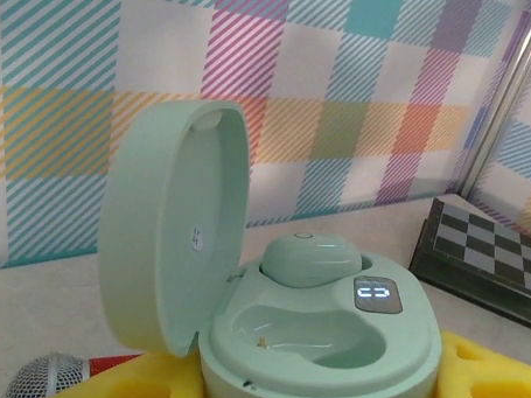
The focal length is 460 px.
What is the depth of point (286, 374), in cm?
6.1
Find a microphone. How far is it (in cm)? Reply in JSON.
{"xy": [53, 372], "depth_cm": 28.9}
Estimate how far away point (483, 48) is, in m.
0.764
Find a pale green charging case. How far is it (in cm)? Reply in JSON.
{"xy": [320, 372], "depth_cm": 6.1}
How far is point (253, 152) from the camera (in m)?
0.567
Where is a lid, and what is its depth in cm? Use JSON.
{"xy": [156, 262], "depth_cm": 5.6}
